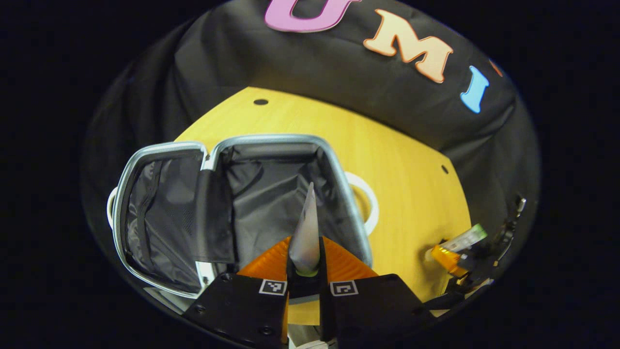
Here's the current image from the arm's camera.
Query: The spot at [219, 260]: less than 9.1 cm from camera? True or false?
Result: False.
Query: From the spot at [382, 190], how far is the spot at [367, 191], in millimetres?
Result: It comes to 114 mm.
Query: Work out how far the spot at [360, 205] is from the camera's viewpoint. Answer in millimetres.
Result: Looks like 323 mm.
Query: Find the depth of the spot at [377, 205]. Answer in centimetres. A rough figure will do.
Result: I'd estimate 27 cm.
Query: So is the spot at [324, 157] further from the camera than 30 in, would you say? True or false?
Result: False.
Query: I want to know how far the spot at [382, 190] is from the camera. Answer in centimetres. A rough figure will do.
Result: 37 cm, roughly.
